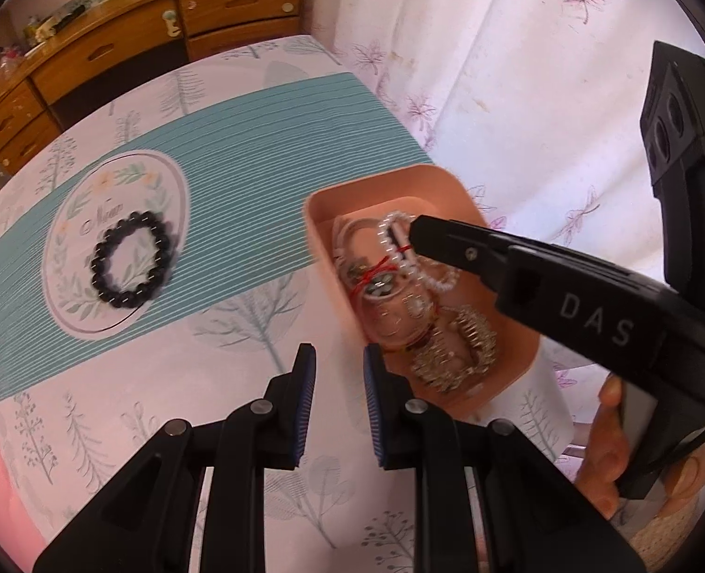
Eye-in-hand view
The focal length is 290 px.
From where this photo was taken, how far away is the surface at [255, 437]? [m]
I'd estimate 0.067 metres.
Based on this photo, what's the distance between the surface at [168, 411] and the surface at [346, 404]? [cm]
approx 13.6 centimetres
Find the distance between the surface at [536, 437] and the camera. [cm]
About 20.5 centimetres from the camera.
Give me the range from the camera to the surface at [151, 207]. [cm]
Close to 21.1 centimetres.
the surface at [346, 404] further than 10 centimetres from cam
Yep
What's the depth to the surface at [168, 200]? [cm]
Maybe 21.6 centimetres.
